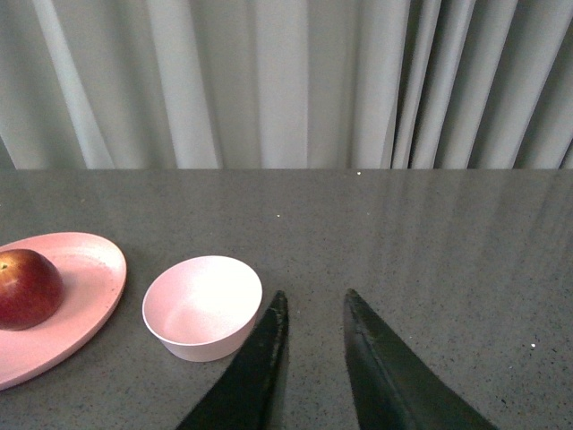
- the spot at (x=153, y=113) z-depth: 27 inches
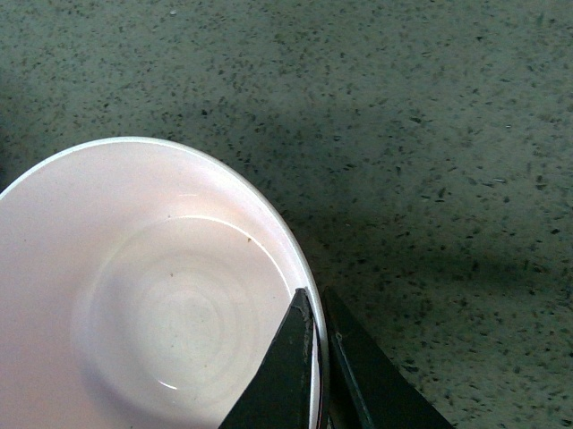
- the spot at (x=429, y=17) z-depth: 6 inches
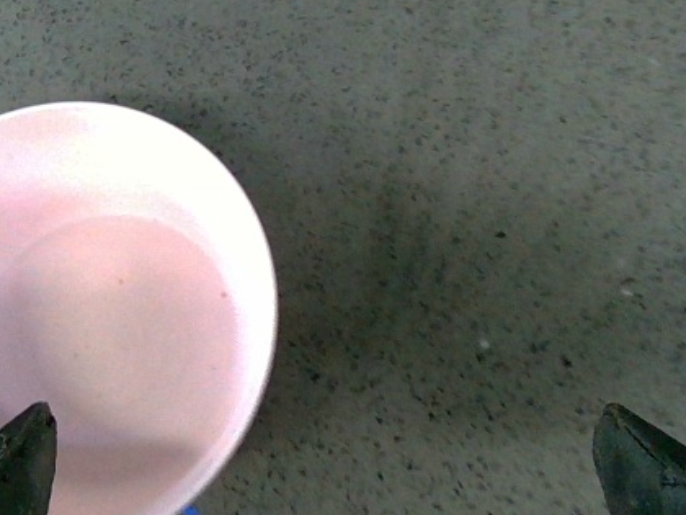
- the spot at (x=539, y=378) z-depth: 8 inches
